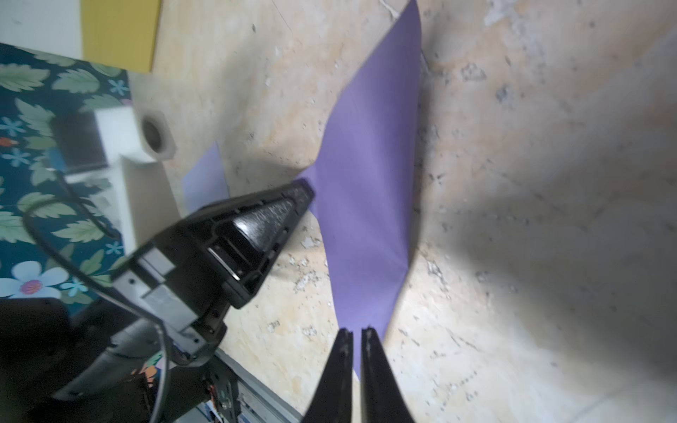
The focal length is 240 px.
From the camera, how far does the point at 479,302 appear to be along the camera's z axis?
0.379 ft

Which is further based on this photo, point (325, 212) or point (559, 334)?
point (325, 212)

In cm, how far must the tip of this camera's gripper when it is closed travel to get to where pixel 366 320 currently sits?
7.0

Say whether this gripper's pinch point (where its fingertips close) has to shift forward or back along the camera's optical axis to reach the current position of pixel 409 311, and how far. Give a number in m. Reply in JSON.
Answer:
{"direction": "forward", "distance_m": 0.045}

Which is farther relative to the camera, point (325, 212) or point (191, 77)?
point (191, 77)

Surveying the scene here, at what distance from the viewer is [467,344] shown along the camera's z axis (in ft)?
0.401

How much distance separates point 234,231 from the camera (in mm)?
160

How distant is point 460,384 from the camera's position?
127mm

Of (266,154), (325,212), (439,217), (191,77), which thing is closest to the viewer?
(439,217)

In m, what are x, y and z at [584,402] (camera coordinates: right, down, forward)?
(0.095, 0.074, 0.096)

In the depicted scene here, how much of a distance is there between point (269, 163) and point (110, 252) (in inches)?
22.83

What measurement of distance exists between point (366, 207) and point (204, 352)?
0.133 meters

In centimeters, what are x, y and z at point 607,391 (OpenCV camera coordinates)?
(9.9, 6.7, 9.1)

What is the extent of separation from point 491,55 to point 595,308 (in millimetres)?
102

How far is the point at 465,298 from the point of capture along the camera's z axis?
0.393 ft

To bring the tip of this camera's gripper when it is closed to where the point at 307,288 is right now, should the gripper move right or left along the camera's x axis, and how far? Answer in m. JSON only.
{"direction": "left", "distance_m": 0.035}

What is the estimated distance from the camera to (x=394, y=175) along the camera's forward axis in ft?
0.404

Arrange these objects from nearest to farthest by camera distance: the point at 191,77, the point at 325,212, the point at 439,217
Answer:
the point at 439,217, the point at 325,212, the point at 191,77

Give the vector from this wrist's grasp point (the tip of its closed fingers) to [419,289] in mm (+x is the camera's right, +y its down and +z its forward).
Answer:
(39, -7, 39)

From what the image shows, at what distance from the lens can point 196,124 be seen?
30.0 cm

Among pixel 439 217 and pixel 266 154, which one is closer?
pixel 439 217

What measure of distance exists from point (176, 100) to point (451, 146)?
0.386 meters

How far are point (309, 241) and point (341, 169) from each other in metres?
0.067

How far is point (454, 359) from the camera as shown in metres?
0.127

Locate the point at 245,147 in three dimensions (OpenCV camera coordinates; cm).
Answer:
(-10.3, -5.4, 23.4)

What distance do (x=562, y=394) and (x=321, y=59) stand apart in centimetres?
20.7

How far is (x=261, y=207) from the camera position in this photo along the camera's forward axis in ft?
0.535
